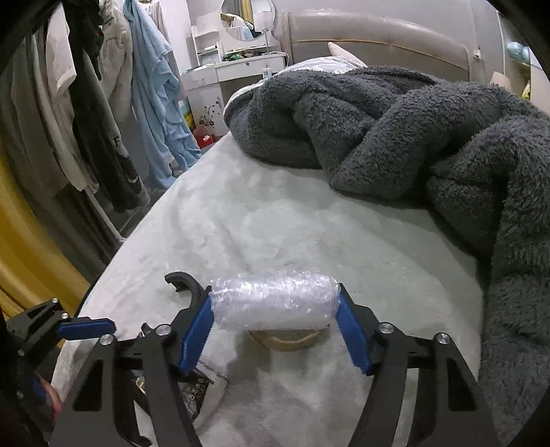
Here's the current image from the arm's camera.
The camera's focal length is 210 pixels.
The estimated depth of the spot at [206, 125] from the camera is 147 cm.
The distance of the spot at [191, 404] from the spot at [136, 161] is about 122 cm.
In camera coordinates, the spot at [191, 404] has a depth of 8 cm.
